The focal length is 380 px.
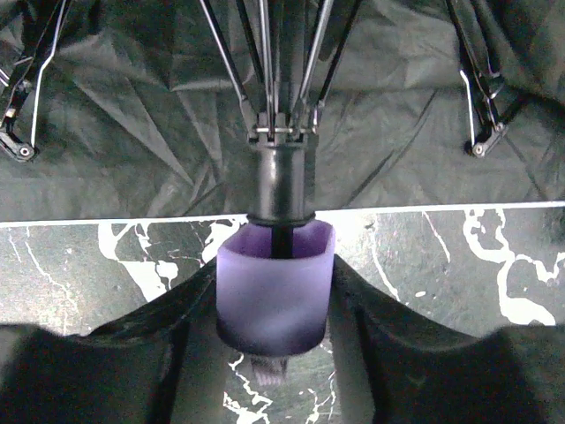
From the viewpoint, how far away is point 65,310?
14.5cm

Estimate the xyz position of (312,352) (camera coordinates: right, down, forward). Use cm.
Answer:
(1.3, 6.1, 16.5)

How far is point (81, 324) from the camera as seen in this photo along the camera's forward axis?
14.7 cm

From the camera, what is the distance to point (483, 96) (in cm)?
15.1

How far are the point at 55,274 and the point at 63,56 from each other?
0.077 meters

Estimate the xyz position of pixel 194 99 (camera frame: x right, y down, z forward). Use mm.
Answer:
(-31, -40, 136)

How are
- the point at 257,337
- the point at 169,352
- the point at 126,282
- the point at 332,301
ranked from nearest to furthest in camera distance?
1. the point at 169,352
2. the point at 257,337
3. the point at 332,301
4. the point at 126,282

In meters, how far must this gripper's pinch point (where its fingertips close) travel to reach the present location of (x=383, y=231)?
0.046

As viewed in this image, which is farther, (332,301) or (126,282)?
(126,282)

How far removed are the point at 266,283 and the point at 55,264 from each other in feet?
0.299

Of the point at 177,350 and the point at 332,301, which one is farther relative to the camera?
the point at 332,301

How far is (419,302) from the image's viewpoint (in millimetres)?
167

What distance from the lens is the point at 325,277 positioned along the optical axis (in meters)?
0.105

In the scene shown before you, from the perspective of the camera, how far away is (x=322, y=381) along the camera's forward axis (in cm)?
16.8

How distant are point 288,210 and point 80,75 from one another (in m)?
0.086

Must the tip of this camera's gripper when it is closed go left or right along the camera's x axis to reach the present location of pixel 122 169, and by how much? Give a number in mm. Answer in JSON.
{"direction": "left", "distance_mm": 56}

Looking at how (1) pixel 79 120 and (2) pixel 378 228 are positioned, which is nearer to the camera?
(1) pixel 79 120

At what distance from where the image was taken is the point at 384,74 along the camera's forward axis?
5.70 inches

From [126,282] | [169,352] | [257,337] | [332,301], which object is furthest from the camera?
[126,282]

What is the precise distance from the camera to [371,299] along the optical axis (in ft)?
0.317

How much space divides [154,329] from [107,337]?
1.1 centimetres

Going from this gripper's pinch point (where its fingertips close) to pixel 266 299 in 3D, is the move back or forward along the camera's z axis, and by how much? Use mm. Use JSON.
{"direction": "back", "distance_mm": 50}

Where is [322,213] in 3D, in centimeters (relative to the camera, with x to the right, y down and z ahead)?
(1.6, 0.1, 15.2)

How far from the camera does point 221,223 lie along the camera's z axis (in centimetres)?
14.7

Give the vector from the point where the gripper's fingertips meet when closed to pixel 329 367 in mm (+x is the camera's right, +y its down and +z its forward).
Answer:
(22, 50, 18)

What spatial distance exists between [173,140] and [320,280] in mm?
75

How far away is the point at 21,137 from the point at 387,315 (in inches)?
5.17
